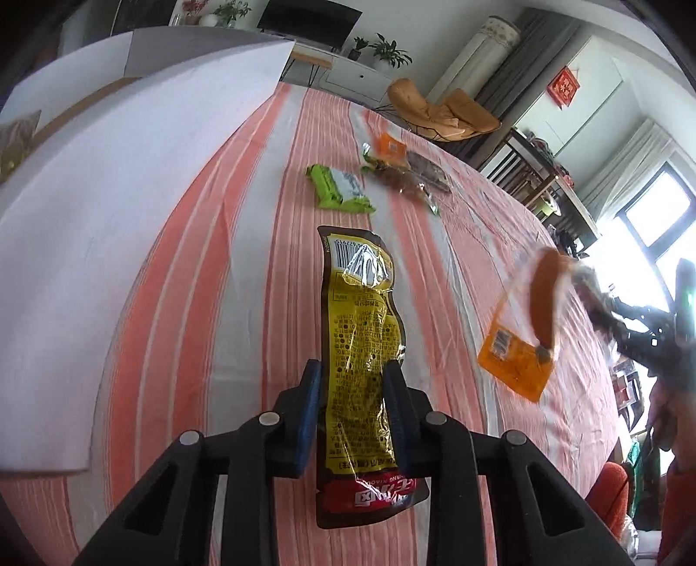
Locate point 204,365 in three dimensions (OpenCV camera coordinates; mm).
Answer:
(-72, 32, 115)

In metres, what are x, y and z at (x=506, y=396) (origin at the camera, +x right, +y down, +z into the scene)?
(0.139, 0.086, 0.200)

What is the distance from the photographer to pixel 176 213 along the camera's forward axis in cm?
14.7

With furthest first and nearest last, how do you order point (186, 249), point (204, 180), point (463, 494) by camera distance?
point (204, 180) > point (186, 249) > point (463, 494)

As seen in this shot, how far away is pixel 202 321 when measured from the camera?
0.411ft

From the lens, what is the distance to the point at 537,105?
144.1cm

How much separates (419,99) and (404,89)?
0.457ft

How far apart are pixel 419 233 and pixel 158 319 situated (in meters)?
0.24

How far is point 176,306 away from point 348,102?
46.6 cm

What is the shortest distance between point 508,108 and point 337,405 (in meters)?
2.74

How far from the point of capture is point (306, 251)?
18.1cm

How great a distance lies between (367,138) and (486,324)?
30.1 cm

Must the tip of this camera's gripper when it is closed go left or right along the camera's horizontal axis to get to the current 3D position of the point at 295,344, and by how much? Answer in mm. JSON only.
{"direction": "left", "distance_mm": 30}

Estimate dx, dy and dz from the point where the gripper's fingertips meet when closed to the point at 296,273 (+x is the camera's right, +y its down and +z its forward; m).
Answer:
(-0.035, -0.052, 0.038)

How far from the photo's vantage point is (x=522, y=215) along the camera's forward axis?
22.05 inches

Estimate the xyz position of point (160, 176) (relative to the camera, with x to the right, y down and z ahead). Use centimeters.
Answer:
(-10.5, -6.8, 10.8)

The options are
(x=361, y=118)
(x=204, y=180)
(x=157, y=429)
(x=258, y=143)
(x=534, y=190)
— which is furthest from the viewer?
(x=534, y=190)

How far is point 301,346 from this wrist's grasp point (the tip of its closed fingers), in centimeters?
3.2

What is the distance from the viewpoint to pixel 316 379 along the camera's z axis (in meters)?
0.10

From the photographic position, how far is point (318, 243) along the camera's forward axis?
7.47 inches

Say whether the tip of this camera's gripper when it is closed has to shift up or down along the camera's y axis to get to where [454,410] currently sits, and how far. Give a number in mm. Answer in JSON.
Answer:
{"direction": "down", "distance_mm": 43}

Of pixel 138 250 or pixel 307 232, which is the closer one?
pixel 138 250

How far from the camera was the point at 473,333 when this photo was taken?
0.718ft

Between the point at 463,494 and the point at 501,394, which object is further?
the point at 501,394

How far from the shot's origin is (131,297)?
0.11 m

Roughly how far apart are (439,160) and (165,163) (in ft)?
1.53

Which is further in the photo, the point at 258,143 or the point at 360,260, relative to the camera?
the point at 258,143
